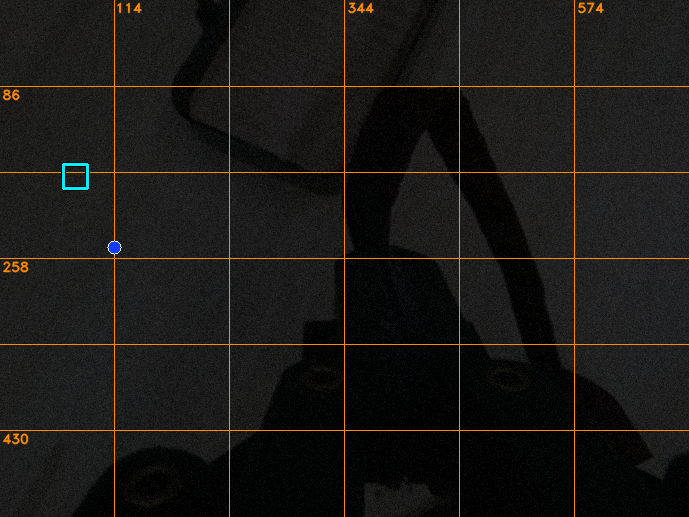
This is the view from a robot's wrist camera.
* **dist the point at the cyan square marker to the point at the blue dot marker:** 46 mm.
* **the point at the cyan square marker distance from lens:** 278 mm.
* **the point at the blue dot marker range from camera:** 269 mm.
